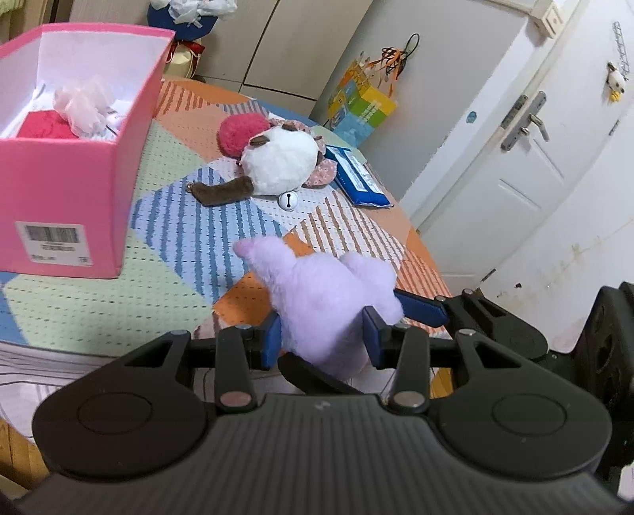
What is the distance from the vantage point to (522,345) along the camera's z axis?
0.466 ft

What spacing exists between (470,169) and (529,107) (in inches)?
10.44

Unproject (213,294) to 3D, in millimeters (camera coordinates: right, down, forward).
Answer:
(-77, 37, 204)

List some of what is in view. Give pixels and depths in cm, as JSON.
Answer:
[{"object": "open pink box", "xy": [71, 166], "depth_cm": 9.6}, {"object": "blue wipes pack", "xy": [359, 176], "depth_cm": 40.9}, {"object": "bell", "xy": [288, 201], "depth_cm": 30.6}, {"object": "table", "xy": [167, 246], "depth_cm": 21.1}, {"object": "purple plush toy", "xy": [317, 293], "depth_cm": 14.3}]

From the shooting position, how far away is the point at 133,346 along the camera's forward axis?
0.484ft

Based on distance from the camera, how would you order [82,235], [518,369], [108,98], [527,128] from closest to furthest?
[518,369] < [82,235] < [108,98] < [527,128]

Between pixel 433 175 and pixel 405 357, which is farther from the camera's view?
pixel 433 175

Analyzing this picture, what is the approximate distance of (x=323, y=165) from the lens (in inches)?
14.43

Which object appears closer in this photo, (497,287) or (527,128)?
(527,128)

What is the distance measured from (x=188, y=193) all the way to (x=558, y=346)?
1.664 m

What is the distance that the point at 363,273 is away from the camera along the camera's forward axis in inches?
7.19

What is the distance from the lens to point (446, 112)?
0.669m

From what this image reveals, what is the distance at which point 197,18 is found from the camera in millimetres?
522

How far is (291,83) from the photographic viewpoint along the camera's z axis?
105.3cm

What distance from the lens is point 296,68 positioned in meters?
1.005

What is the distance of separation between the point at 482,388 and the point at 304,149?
10.74 inches

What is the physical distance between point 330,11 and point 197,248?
3.524ft

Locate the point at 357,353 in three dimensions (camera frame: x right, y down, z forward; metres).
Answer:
(0.019, 0.056, 0.144)
